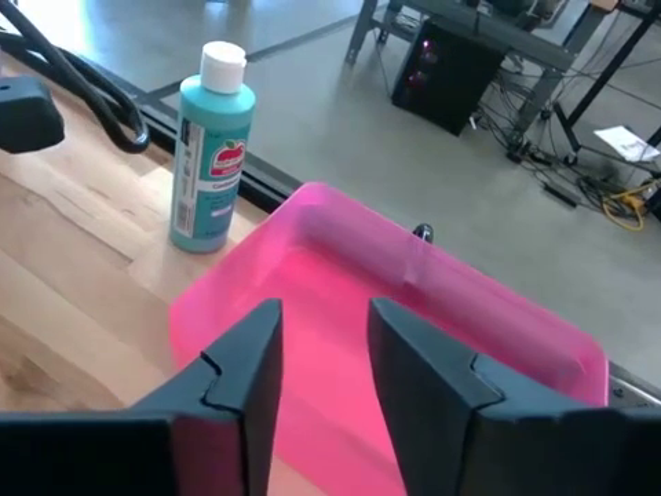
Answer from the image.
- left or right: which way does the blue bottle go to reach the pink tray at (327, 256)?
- Right.
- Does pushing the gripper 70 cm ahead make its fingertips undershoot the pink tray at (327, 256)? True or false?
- False.
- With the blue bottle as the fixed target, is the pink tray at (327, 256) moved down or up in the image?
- Up.
